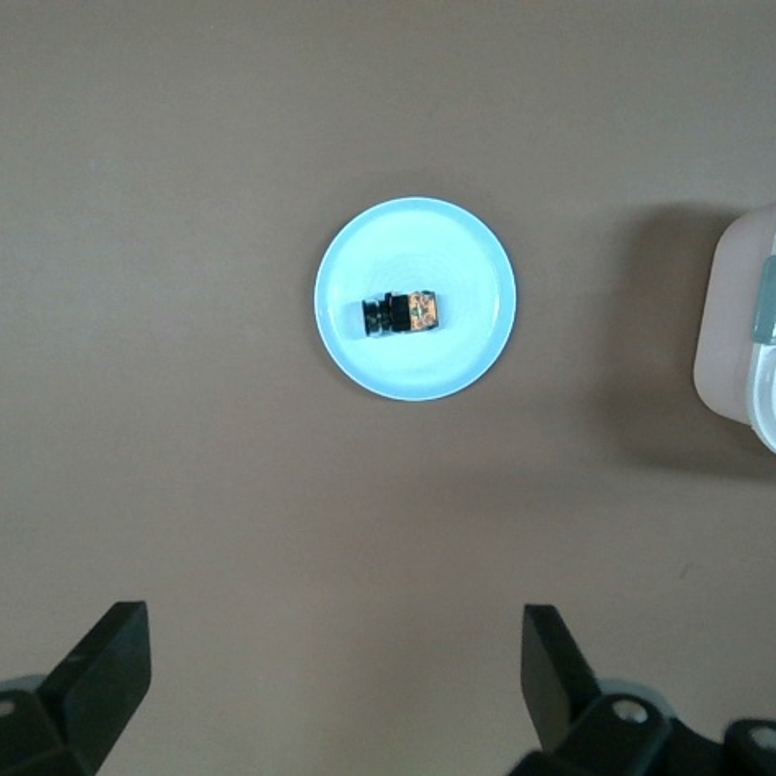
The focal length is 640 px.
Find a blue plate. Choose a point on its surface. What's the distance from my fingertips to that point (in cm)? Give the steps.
Where the fingertips would meet: at (335, 639), depth ≈ 16.4 cm
Blue plate: at (411, 244), depth ≈ 59.3 cm
Ahead = object depth - fingertip depth = 59.3 - 16.4 = 42.9 cm
Right of the fingertips ≈ 4.4 cm
Down from the fingertips ≈ -20.7 cm
Straight-line distance = √(ahead² + right² + down²) = √(42.9² + 4.4² + (-20.7)²) = 47.8 cm
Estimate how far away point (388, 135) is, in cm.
58.6
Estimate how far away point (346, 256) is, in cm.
59.2
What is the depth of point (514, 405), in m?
0.619
